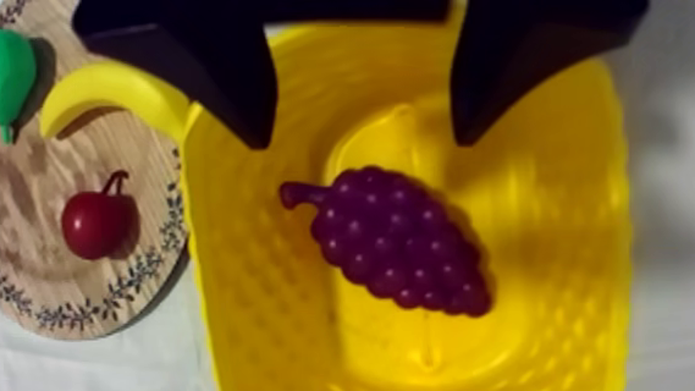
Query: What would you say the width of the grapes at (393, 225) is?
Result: 66 mm
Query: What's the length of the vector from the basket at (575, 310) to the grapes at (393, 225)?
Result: 108 mm
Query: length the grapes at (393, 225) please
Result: 117 mm
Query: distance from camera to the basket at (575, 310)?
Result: 231 mm
